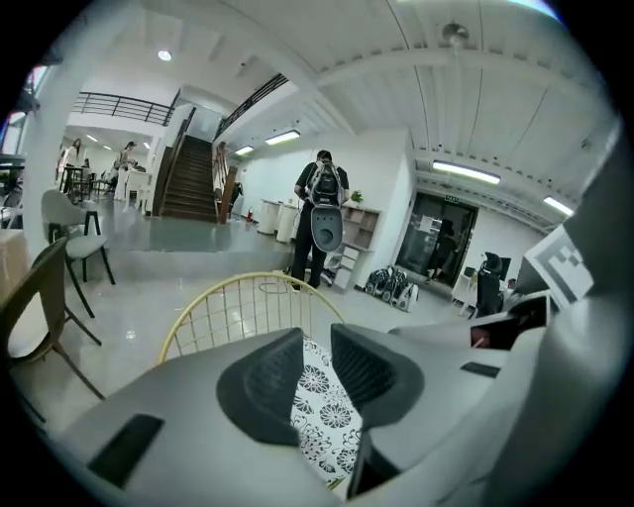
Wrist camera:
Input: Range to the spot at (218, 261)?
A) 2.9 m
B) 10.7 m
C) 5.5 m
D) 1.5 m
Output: D)
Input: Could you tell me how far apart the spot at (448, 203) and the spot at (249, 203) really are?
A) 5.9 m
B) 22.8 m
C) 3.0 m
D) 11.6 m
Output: A)
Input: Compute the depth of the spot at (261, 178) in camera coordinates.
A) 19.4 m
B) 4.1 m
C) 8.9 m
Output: B)
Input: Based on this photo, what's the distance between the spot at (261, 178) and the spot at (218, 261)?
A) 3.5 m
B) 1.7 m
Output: A)
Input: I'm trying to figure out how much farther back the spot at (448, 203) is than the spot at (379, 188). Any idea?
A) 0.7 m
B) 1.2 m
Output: B)
